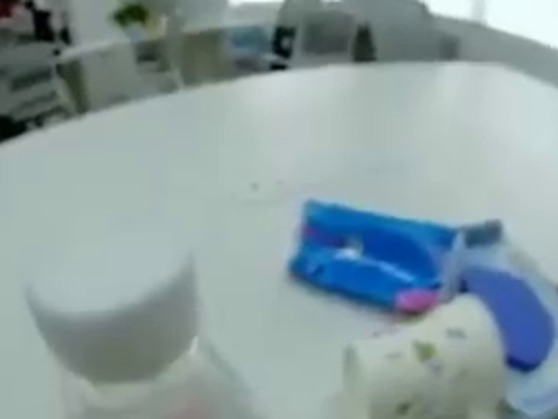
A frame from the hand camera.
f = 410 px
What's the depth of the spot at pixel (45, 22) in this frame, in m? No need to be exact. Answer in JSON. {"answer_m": 4.50}
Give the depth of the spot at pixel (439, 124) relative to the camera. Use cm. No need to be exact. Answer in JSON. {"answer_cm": 75}
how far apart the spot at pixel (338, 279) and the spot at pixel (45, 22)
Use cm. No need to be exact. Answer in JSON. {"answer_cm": 579}
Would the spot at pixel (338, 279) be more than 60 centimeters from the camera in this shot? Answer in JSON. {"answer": false}
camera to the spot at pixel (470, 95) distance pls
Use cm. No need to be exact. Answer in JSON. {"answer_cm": 103}
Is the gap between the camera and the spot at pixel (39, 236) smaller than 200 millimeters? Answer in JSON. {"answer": false}
